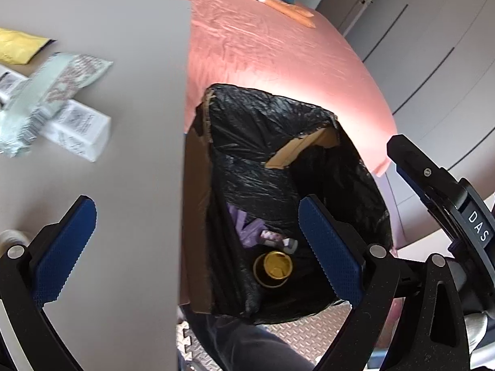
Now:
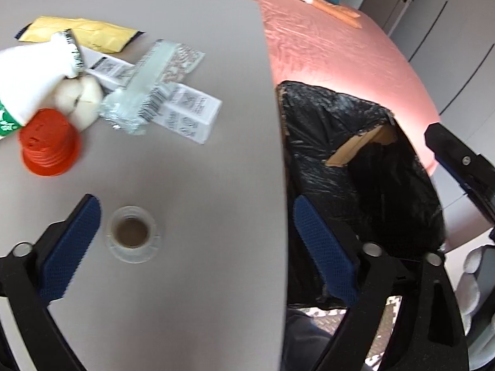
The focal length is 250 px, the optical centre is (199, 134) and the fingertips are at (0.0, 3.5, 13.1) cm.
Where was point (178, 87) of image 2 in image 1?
[68, 104]
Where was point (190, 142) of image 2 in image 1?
[82, 160]
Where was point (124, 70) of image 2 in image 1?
[19, 87]
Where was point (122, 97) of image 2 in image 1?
[4, 120]
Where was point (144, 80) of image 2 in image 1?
[27, 101]
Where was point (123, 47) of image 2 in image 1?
[30, 58]
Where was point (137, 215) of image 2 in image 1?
[17, 238]
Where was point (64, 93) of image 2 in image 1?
out of view
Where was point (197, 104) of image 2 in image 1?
[83, 122]
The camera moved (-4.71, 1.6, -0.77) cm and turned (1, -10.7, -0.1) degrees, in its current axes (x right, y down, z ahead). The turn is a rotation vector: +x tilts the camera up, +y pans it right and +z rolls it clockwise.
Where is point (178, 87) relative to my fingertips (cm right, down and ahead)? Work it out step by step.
In image 1: (68, 104)
Lens distortion: too large to triangulate
Depth by eye ≈ 18.4 cm
Right of the camera = (x − centre x) × depth ÷ focal length = (178 − 199) × 18.4 ÷ 250 = -1.5 cm
Down from the camera = (y − centre y) × depth ÷ focal length = (87 − 134) × 18.4 ÷ 250 = -3.5 cm
From the fingertips = (right, down, depth) − fingertips = (-1.5, -3.5, 18.4) − (0.0, 3.5, 13.1) = (-1.5, -7.0, 5.3) cm
Would the fingertips close on that exact spot? no
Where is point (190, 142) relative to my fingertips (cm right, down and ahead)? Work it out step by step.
In image 1: (82, 160)
Lens distortion: too large to triangulate
Depth by eye ≈ 19.0 cm
Right of the camera = (x − centre x) × depth ÷ focal length = (190 − 199) × 19.0 ÷ 250 = -0.7 cm
Down from the camera = (y − centre y) × depth ÷ focal length = (142 − 134) × 19.0 ÷ 250 = 0.6 cm
From the fingertips = (right, down, depth) − fingertips = (-0.7, 0.6, 19.0) − (0.0, 3.5, 13.1) = (-0.7, -2.9, 5.9) cm
Would the fingertips close on that exact spot? no
